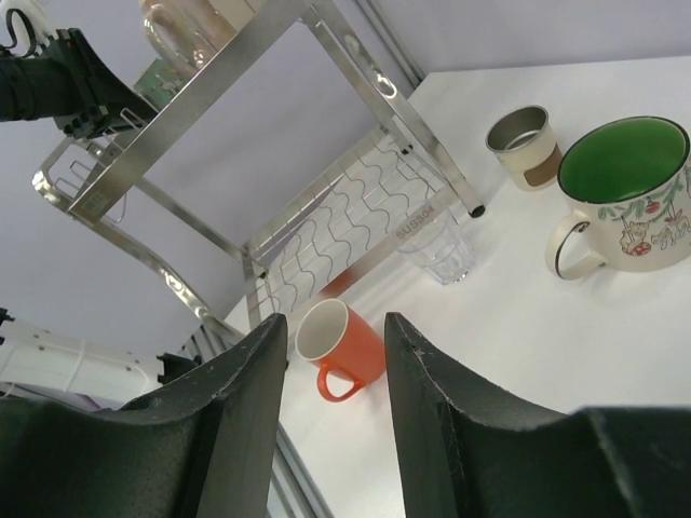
Q: Depth to point (423, 248), please. Give it in cm. Digits only.
A: 51.5
Q: Is point (109, 202) further back in the scene than point (262, 203)? True or false?
A: false
Q: Which one's nearer, point (246, 55) or point (663, 64)?
A: point (246, 55)
